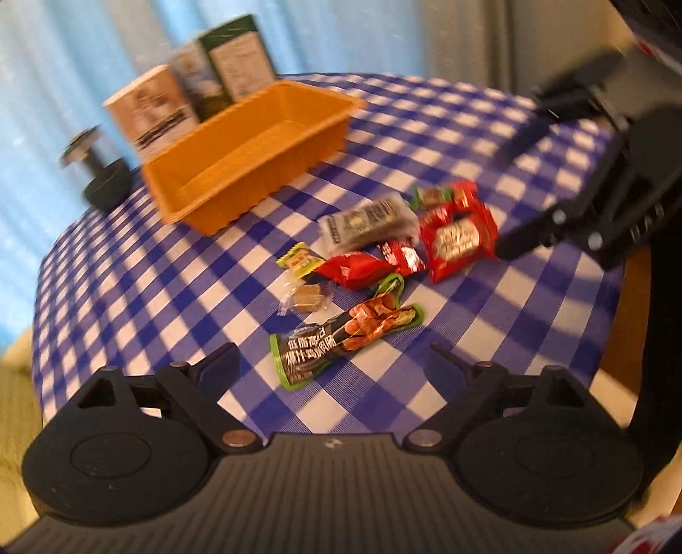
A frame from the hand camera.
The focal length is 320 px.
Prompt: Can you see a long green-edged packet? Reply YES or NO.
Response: YES

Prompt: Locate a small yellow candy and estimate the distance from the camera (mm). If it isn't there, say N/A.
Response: x=301, y=260, 286mm

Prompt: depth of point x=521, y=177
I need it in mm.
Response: approx. 295mm

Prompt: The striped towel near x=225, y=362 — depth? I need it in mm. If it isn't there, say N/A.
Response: N/A

